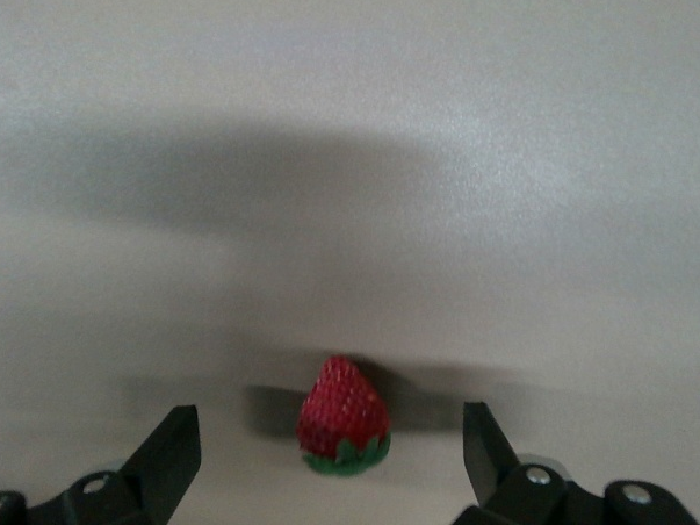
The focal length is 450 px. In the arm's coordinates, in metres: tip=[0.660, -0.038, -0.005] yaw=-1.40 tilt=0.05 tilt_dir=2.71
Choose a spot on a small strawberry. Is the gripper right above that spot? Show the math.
Small strawberry: at (344, 421)
Going straight down, the gripper lands at: (332, 411)
Gap right in the image ≈ 0.005 m
Gap up in the image ≈ 0.007 m (as if seen from straight overhead; perspective puts the point's pixel below the landing spot)
Image right, in the arm's axes = (cos(yaw), sin(yaw)) = (cos(-1.40), sin(-1.40)) = (0.170, -0.985)
Image up, in the arm's axes = (-sin(yaw), cos(yaw)) = (0.985, 0.170)
Move = gap right × image right + gap up × image up = 0.005 × (0.170, -0.985) + 0.007 × (0.985, 0.170) = (0.008, -0.004) m
Target = tip + move = (0.660, -0.038) + (0.008, -0.004) = (0.668, -0.042) m
Distance to move = √(0.008² + (-0.004)²) = 0.009 m
Lined up (within 0.02 m)? 0.009 < 0.02, so yes
